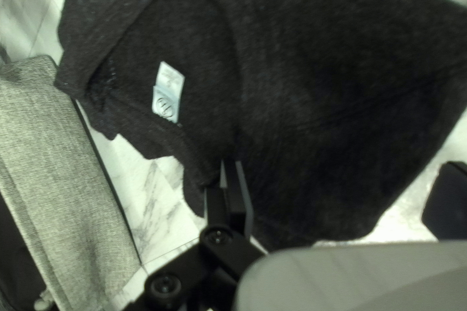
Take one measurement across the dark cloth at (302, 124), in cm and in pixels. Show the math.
Real size ≈ 23.5 cm
Endpoints: (91, 124), (454, 124)
Size in the image = 454 − 91 = 363 px
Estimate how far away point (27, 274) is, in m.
0.503
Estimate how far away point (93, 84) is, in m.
0.244
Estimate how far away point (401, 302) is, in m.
0.064
